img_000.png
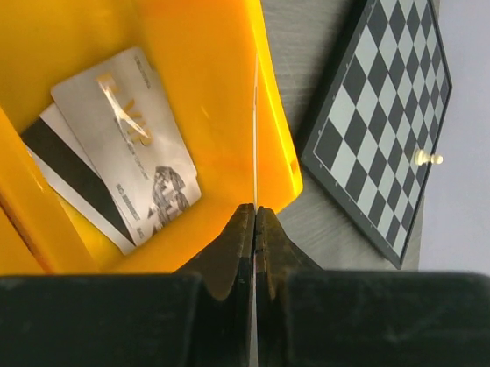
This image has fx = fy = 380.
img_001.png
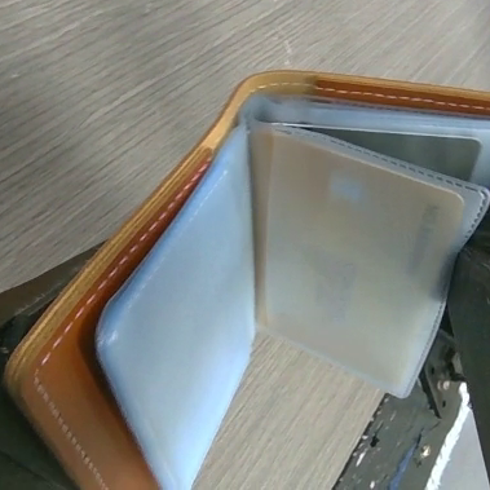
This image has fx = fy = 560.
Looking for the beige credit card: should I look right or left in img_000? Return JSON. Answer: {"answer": "left"}
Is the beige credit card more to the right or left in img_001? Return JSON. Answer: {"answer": "right"}
